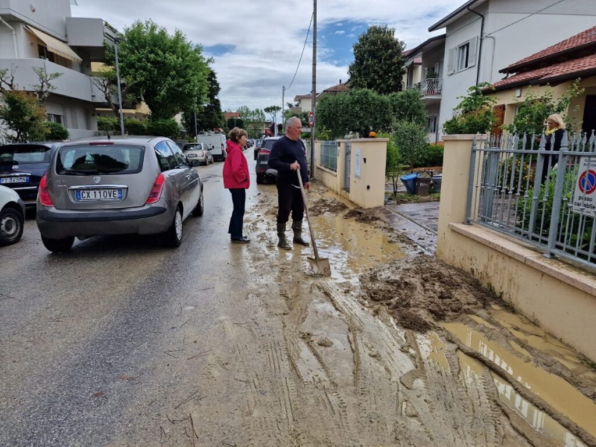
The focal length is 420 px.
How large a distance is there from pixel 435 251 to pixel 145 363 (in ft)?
14.4

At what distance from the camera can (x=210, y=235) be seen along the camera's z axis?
7359mm

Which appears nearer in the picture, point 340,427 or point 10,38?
point 340,427

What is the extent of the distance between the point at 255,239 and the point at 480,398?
486 centimetres

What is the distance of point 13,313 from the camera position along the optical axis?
4078 millimetres

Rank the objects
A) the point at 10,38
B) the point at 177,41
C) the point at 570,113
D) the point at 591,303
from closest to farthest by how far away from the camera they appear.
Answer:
the point at 591,303
the point at 570,113
the point at 10,38
the point at 177,41

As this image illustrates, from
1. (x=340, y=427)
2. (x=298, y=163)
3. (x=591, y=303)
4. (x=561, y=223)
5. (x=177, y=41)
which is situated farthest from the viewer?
(x=177, y=41)

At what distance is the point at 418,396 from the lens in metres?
2.75

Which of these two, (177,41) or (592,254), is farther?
(177,41)

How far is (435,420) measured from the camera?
250cm

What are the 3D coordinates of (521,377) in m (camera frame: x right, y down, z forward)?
(1.60, 1.10, 2.98)

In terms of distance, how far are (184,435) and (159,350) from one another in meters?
1.10

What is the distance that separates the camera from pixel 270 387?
2.84 metres

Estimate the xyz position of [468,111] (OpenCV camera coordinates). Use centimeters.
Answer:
(476, -312, 1159)

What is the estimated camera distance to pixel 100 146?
19.3 ft

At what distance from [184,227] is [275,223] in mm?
1796

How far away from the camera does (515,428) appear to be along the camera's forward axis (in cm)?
244

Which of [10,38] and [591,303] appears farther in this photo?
[10,38]

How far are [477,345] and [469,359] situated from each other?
0.91ft

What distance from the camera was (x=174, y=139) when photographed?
34.8 m

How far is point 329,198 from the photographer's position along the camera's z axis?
12391 mm

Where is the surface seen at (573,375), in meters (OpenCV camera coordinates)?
(1.96, 1.08, 2.96)

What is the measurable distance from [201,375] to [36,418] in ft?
3.33
